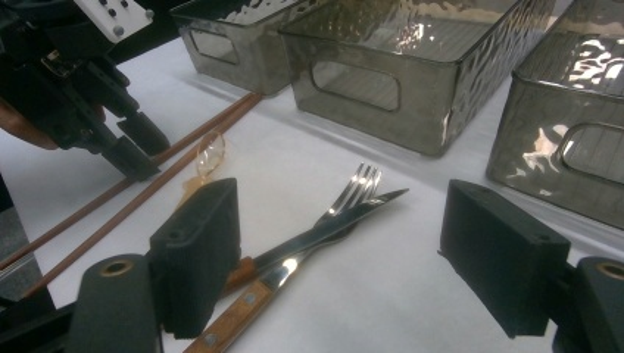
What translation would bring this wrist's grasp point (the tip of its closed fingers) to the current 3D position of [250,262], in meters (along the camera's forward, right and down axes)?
(0.075, -0.044, 0.044)

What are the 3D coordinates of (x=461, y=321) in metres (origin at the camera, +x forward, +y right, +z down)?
(0.159, 0.075, 0.072)

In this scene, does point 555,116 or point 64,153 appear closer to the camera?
point 555,116

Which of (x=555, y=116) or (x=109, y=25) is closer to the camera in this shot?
(x=555, y=116)

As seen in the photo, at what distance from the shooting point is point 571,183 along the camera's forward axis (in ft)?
0.581

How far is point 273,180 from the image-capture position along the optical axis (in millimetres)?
251

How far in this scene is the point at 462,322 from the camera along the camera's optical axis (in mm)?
158

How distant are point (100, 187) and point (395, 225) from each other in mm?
250

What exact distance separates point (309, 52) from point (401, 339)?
208 mm

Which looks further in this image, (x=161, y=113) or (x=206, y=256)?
(x=161, y=113)

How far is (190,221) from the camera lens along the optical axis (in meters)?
0.073

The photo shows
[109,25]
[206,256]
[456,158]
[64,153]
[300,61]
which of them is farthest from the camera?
[64,153]

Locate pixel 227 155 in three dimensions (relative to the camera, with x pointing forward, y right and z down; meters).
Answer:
(0.284, -0.075, -0.019)

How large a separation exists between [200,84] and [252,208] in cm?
22.7

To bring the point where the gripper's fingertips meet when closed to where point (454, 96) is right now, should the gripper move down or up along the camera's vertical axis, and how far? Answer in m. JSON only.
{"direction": "up", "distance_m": 0.058}

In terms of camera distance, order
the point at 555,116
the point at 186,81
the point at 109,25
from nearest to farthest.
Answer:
the point at 555,116 → the point at 109,25 → the point at 186,81

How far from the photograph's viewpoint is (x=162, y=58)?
0.470 m

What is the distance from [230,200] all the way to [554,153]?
0.178 m

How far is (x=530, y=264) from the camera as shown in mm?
66

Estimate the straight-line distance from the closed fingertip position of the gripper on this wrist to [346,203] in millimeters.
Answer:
111

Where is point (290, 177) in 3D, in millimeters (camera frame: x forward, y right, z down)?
(251, -16, 1)

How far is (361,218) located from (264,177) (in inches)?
3.51

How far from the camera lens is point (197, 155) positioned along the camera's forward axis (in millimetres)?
290

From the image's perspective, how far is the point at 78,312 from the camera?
0.050 metres

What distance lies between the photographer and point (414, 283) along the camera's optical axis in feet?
0.578

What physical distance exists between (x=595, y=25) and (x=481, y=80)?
202 mm

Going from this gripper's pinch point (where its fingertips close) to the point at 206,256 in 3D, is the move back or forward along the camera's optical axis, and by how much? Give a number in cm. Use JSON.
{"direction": "back", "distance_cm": 4.0}
